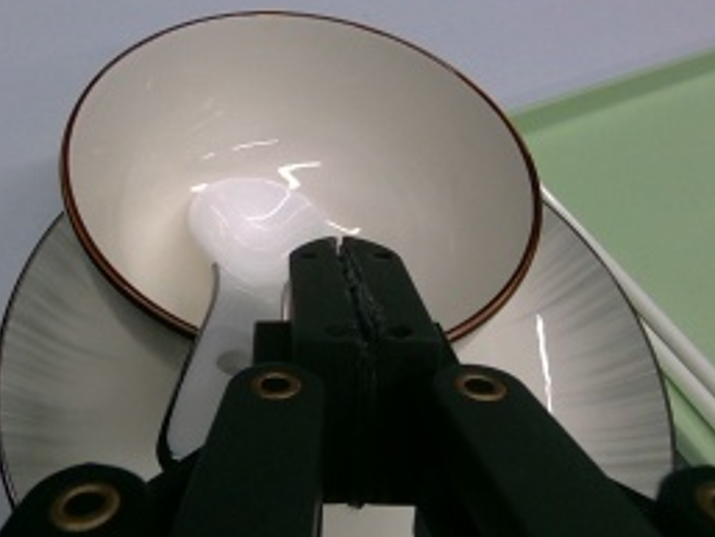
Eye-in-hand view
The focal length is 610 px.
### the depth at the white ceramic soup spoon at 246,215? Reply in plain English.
I'd say 0.184 metres.

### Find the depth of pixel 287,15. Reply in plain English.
It's 0.175 metres away.

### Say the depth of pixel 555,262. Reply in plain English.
0.209 metres or so.

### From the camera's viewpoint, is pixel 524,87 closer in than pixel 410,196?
No

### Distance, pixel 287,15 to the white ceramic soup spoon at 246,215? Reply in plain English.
My estimate is 0.061 metres.

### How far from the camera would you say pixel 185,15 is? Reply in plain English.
Somewhere near 0.292 metres.

